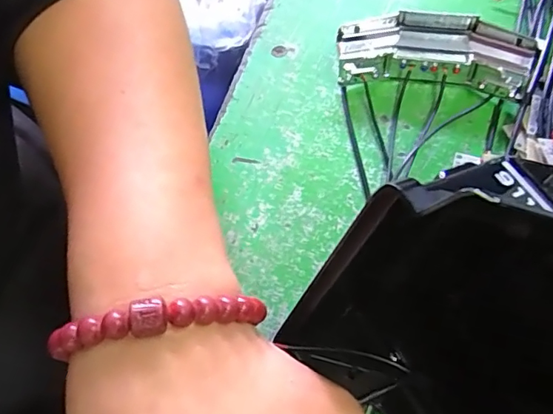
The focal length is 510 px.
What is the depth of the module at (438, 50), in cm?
27.8
